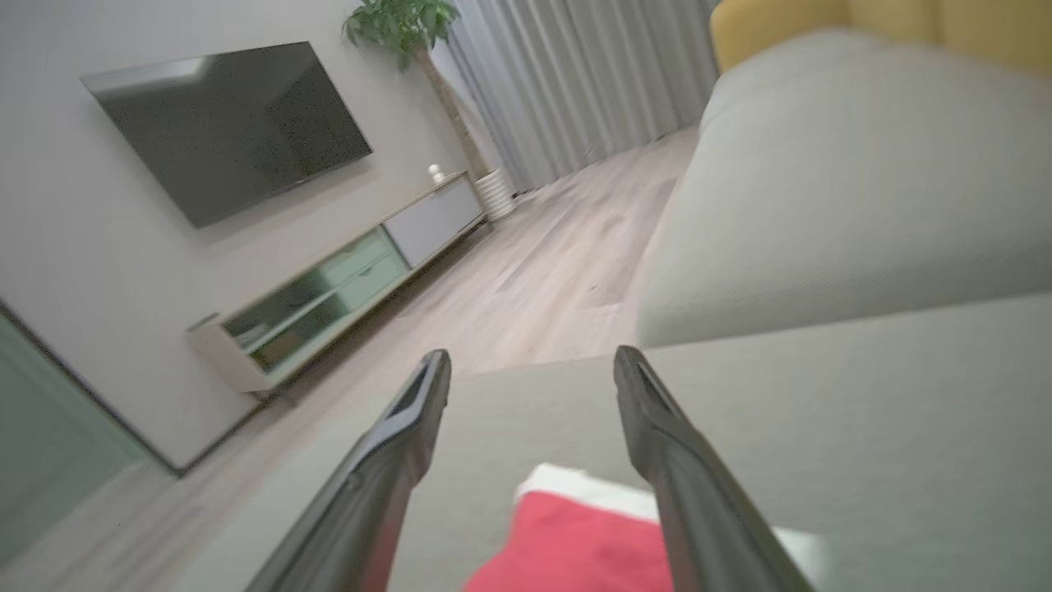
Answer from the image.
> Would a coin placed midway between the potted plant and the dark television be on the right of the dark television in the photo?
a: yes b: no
a
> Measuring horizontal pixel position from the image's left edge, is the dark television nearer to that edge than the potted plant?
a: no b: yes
b
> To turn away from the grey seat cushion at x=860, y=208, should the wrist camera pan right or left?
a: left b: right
a
